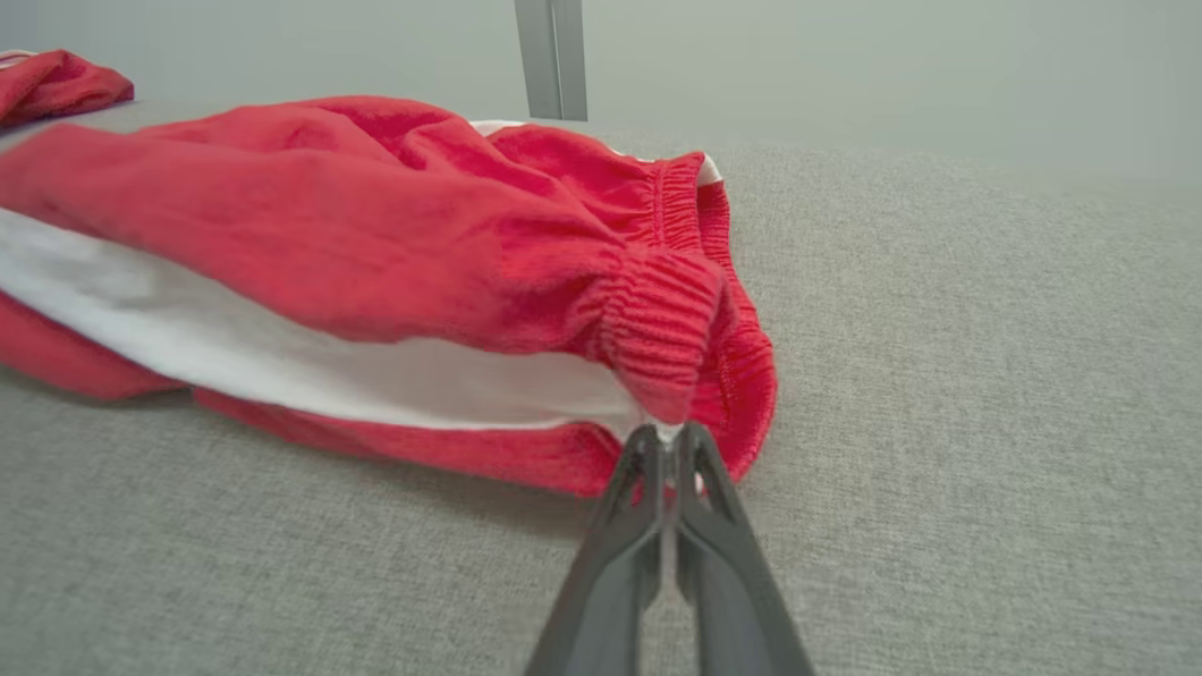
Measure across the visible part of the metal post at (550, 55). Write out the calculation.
Real size ≈ 7.1 cm
Edge pixels: (522, 57), (583, 53)
Apparent size = √((583 − 522)² + (57 − 53)²) = 61 px
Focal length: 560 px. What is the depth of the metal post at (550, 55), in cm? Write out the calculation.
Depth = focal length × real size ÷ apparent size = 560 × 7.1 ÷ 61 = 65.2 cm
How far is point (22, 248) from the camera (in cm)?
14.3
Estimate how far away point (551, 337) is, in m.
0.109
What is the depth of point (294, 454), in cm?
15.9
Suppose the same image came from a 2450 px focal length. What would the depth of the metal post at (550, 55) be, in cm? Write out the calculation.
Depth = focal length × real size ÷ apparent size = 2450 × 7.1 ÷ 61 = 285.2 cm
